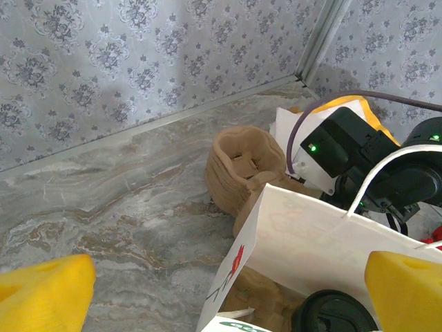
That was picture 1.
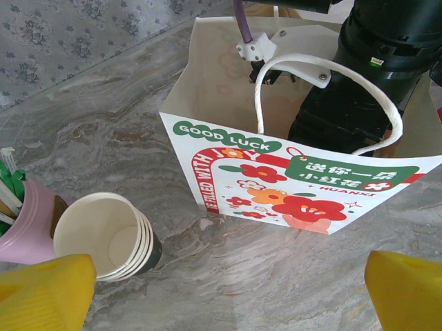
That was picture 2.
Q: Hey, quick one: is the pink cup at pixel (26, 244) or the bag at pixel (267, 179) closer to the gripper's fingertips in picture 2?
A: The bag.
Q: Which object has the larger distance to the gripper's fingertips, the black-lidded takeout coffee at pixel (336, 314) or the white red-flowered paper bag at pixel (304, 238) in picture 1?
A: The black-lidded takeout coffee.
